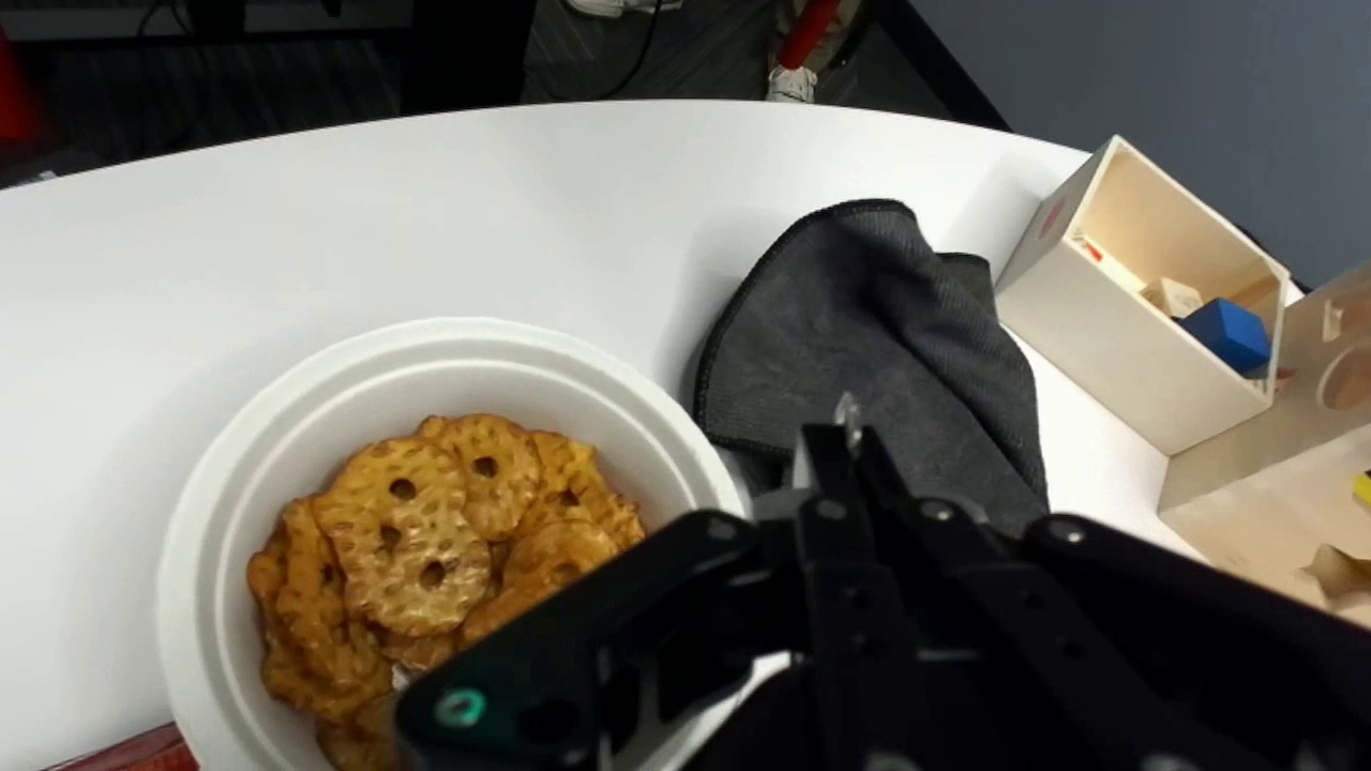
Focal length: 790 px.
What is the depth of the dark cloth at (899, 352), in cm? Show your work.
Physical size ≈ 13.8 cm
Opposite edges: (729, 303), (1034, 391)
Size in the image = √((1034 - 729)² + (391 - 303)²) = 317 px
Distance = focal length · physical size / size in the image = 790 · 13.8 / 317 = 34.4 cm
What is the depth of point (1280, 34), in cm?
138.7
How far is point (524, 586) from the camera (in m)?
0.227
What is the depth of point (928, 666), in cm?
9.5
